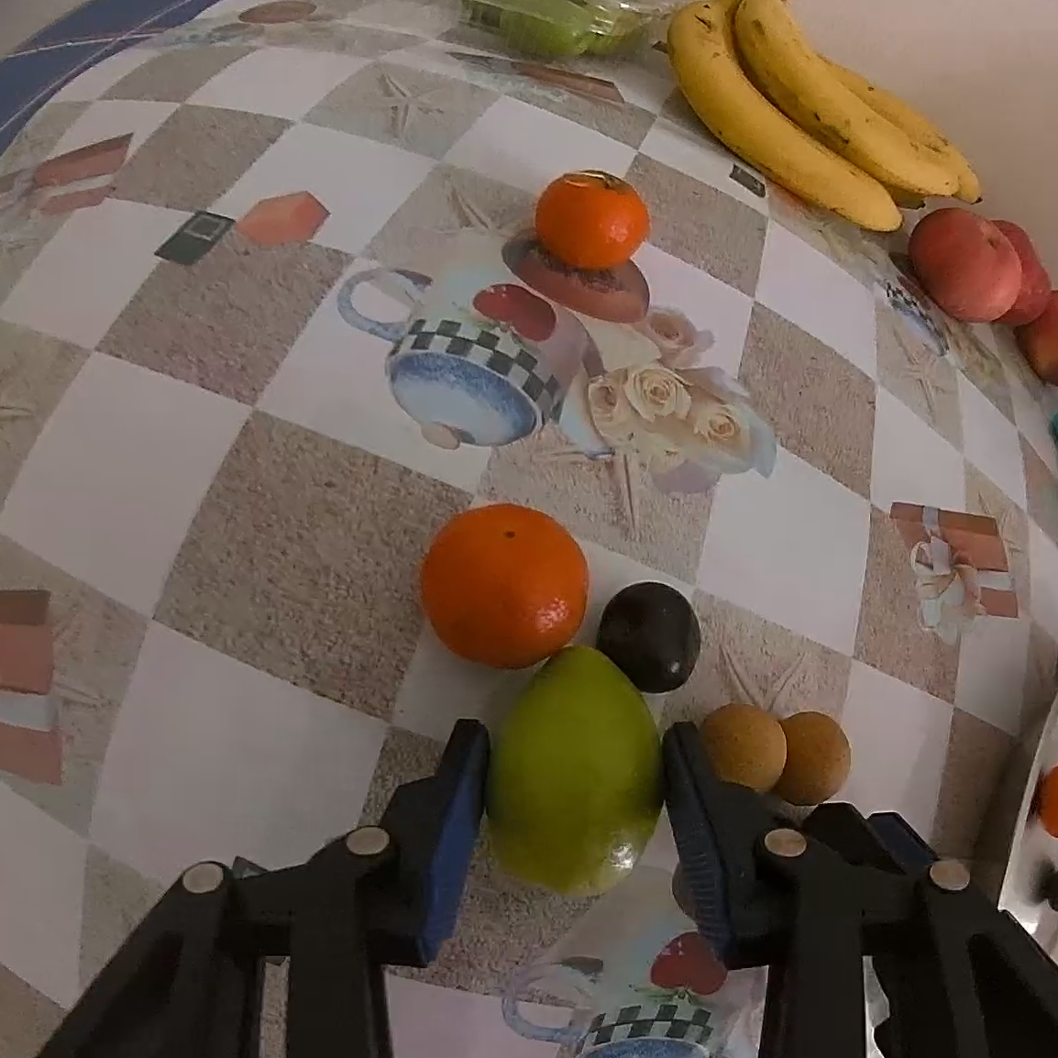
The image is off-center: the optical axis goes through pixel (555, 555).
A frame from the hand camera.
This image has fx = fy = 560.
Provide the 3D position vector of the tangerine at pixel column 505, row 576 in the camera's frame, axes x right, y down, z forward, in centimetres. (-1.3, -0.2, 11.4)
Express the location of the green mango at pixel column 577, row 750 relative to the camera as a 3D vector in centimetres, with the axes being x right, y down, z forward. (0.2, 3.2, 10.6)
